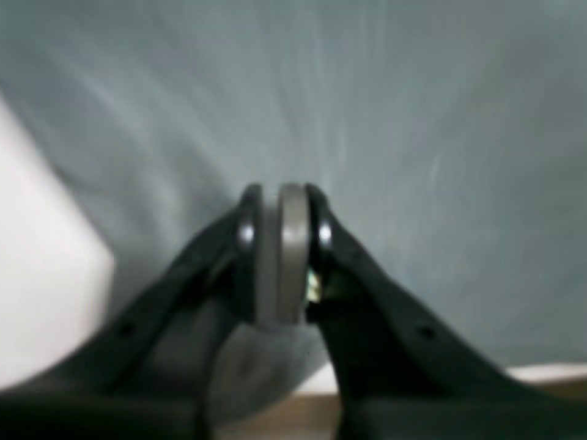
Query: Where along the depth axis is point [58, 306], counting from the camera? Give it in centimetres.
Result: 14.5 cm
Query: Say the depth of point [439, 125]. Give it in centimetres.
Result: 15.5 cm
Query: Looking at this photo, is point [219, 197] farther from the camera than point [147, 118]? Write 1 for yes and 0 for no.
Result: 1
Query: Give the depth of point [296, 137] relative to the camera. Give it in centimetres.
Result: 14.5 cm
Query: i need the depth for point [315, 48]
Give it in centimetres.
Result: 13.2 cm
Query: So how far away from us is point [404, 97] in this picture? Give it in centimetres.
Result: 14.7 cm
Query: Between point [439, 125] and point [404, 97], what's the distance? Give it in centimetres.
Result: 2.2 cm
